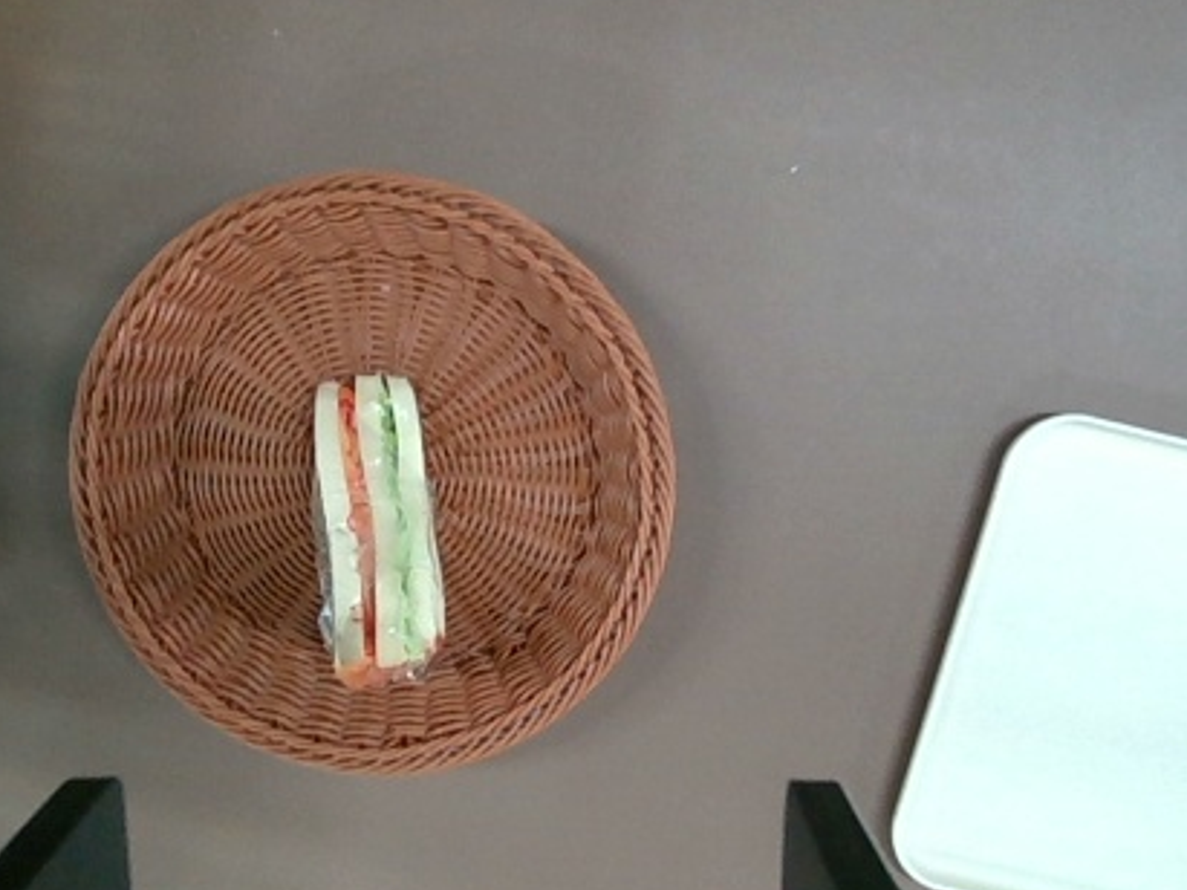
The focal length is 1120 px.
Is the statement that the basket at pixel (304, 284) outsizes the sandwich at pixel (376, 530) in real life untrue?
no
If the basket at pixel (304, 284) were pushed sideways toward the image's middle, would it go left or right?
right
